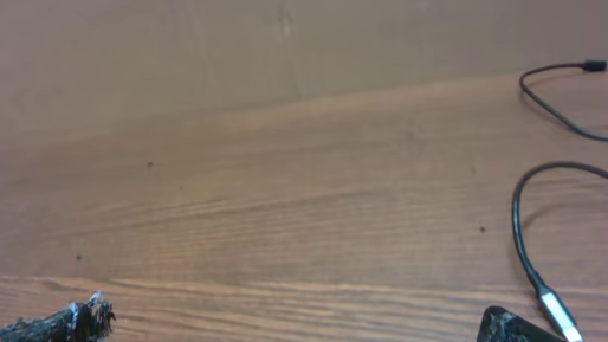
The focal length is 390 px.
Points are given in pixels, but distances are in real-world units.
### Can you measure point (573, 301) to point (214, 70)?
55.7 cm

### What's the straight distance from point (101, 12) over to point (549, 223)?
67.7 cm

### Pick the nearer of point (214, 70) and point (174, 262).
point (174, 262)

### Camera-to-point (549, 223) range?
29.9 cm

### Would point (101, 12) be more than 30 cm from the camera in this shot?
yep

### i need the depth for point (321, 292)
28.8 cm

